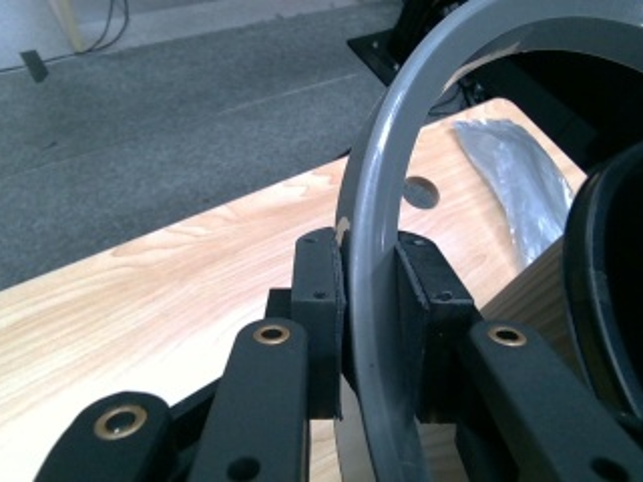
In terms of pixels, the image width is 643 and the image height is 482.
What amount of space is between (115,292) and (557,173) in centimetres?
53.6

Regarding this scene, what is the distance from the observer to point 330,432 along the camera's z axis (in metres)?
0.377

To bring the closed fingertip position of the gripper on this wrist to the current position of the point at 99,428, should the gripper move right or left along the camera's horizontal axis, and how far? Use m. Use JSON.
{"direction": "left", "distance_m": 0.038}

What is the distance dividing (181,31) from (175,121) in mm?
460

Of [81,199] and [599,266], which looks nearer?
[599,266]

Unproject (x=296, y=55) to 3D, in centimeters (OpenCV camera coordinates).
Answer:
(-9.4, -70.1, 164.2)

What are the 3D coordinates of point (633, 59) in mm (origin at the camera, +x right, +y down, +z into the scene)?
(117, -68, 161)

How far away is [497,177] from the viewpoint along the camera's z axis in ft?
1.753

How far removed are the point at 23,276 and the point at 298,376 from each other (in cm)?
122.1

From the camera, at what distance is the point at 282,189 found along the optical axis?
49.8cm

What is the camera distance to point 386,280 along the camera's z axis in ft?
0.300

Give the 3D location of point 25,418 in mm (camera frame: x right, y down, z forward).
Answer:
(-232, 140, 340)

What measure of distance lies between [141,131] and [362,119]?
0.726 m

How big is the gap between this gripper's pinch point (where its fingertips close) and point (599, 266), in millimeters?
119

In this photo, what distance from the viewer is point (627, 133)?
3.982ft

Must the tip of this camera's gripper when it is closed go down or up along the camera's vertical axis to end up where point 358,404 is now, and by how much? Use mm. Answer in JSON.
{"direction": "down", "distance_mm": 23}

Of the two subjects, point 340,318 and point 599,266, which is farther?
point 599,266

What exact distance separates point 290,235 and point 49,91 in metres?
1.279

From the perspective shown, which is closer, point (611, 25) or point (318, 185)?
point (611, 25)

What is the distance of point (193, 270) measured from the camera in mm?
429

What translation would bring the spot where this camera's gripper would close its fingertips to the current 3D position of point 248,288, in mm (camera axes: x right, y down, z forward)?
(-82, 39, 317)

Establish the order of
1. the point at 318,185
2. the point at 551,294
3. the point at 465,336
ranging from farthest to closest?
the point at 318,185, the point at 551,294, the point at 465,336

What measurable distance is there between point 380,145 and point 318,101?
1509 mm

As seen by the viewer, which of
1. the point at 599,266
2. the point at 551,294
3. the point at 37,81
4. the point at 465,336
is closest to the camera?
the point at 465,336

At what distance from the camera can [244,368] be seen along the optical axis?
63 mm

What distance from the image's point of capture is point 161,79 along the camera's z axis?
1.459 meters

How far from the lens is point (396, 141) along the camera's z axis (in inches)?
4.12
